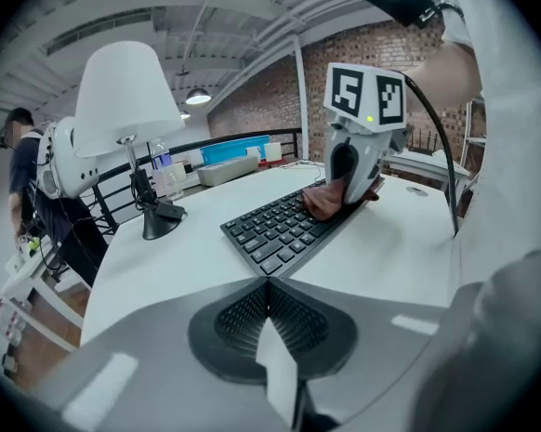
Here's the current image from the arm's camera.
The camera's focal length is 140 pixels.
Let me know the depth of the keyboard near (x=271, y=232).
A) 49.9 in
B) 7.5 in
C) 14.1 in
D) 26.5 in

B) 7.5 in

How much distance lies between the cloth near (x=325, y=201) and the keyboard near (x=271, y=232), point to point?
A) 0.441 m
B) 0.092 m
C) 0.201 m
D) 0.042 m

B) 0.092 m

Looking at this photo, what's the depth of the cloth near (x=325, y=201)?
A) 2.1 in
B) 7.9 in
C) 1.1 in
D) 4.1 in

B) 7.9 in

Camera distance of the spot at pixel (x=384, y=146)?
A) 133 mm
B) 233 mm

A) 133 mm

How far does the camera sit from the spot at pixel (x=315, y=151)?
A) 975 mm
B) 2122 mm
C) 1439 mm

B) 2122 mm

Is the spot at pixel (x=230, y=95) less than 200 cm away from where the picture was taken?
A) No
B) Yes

A) No

